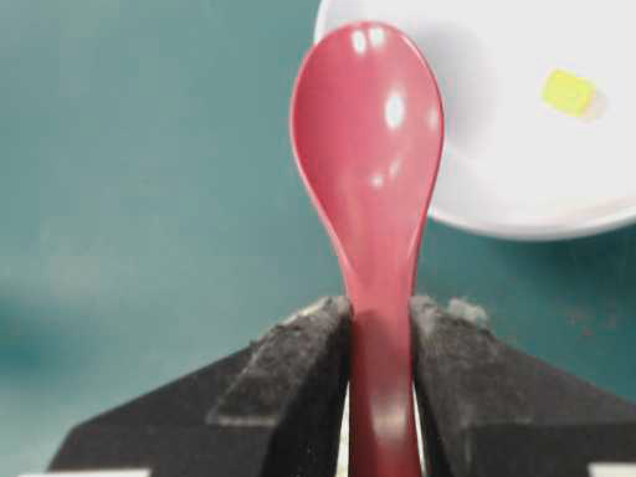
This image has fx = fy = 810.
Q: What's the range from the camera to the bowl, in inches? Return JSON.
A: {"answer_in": 11.3}
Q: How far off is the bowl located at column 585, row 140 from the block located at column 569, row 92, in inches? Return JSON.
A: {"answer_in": 0.7}
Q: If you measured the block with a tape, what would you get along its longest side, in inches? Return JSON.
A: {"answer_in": 0.7}
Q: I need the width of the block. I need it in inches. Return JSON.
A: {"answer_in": 0.5}
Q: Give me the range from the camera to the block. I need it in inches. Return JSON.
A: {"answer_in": 11.0}
